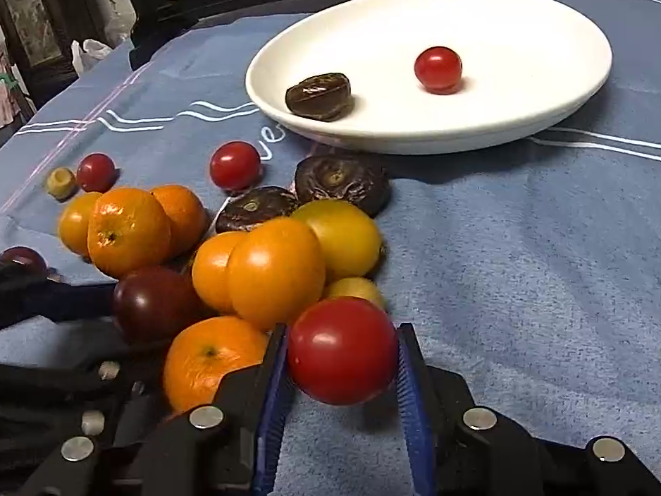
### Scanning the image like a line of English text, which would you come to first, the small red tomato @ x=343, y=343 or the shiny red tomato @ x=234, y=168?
the shiny red tomato

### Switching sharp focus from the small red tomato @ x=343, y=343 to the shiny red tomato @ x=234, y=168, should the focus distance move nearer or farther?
farther

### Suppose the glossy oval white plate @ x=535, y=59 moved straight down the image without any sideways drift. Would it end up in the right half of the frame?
yes

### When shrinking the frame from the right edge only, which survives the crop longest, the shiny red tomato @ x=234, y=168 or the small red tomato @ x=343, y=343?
the shiny red tomato

